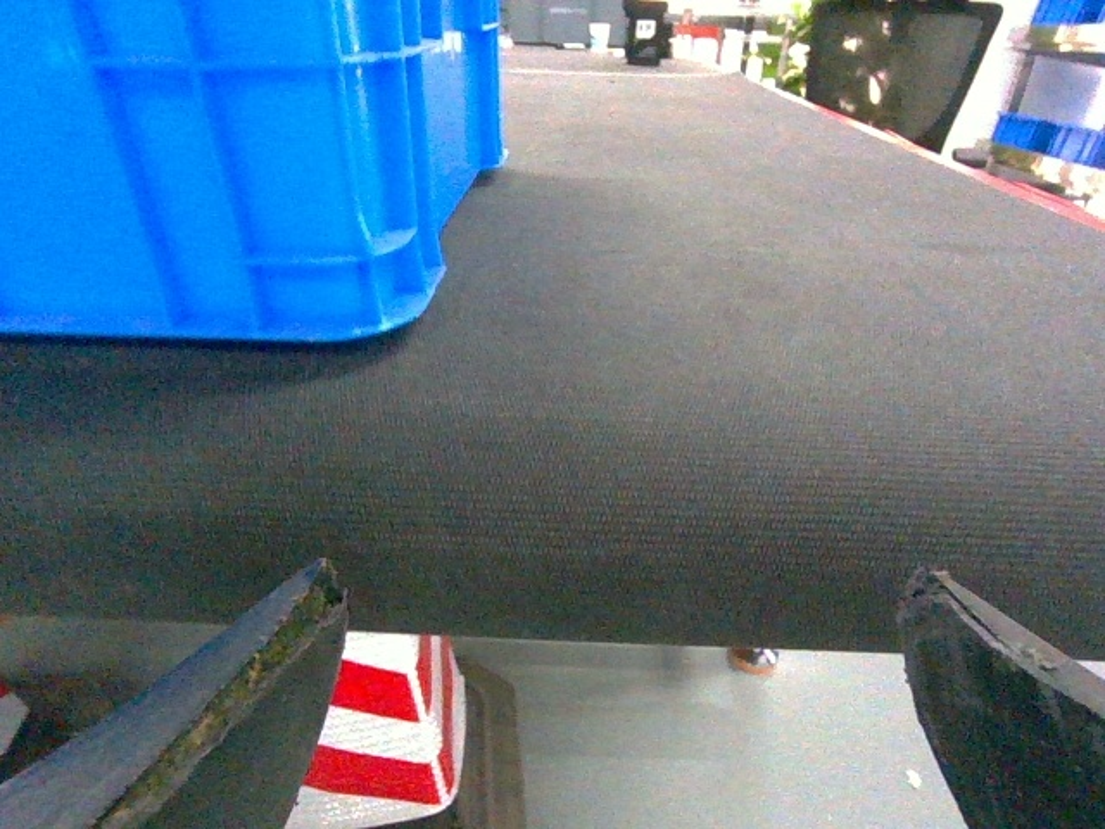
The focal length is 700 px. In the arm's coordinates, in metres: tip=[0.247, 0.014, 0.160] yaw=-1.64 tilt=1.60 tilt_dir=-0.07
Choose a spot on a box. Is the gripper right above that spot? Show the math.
Box: at (227, 156)
Going straight down, the gripper lands at: (618, 708)
Gap right in the image ≈ -0.103 m
Gap up in the image ≈ 0.119 m
Image right, in the arm's axes = (cos(yaw), sin(yaw)) = (cos(-1.64), sin(-1.64)) = (-0.069, -0.998)
Image up, in the arm's axes = (-sin(yaw), cos(yaw)) = (0.998, -0.069)
Move = gap right × image right + gap up × image up = -0.103 × (-0.069, -0.998) + 0.119 × (0.998, -0.069) = (0.126, 0.095) m
New position = tip + move = (0.247, 0.014) + (0.126, 0.095) = (0.373, 0.109) m
Length of the move = √(0.126² + 0.095²) = 0.158 m
Lined up (within 0.02 m)? 0.158 ≥ 0.02, so no
